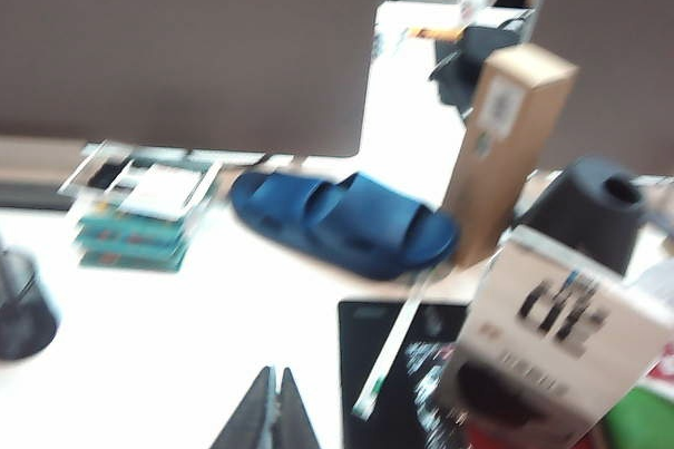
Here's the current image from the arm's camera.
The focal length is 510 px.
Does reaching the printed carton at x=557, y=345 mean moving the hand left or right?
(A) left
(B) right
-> B
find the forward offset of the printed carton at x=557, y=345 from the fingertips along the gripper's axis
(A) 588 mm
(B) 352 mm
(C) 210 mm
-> C
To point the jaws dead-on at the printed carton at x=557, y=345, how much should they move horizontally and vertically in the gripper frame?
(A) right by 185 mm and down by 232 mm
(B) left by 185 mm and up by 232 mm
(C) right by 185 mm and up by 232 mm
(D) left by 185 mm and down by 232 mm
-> A
